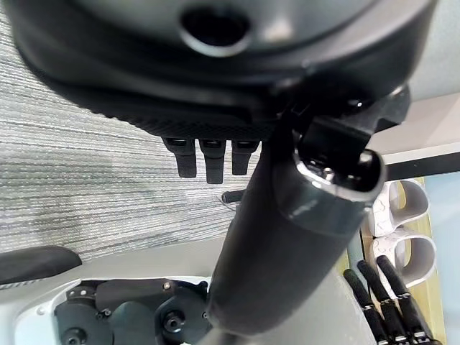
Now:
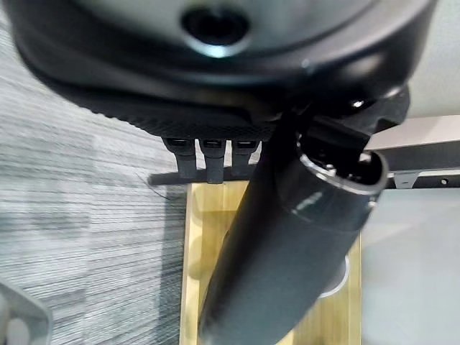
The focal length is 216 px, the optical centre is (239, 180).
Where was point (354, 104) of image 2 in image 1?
on the gripper
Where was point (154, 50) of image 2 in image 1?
on the gripper
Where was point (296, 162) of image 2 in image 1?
on the gripper
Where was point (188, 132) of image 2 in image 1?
on the gripper
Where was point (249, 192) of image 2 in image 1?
on the gripper
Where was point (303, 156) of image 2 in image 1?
on the gripper
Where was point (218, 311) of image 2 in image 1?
on the gripper
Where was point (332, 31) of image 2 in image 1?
on the gripper
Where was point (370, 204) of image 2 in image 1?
on the gripper
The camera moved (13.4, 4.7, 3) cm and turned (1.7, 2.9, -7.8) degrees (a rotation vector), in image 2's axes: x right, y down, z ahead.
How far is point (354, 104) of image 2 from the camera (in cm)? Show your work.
Same point in image 1: it moves with the camera, so can't triangulate
Depth by eye: about 5.8 cm
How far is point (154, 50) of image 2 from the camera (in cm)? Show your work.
Same point in image 1: it moves with the camera, so can't triangulate
Depth by eye: about 4.5 cm
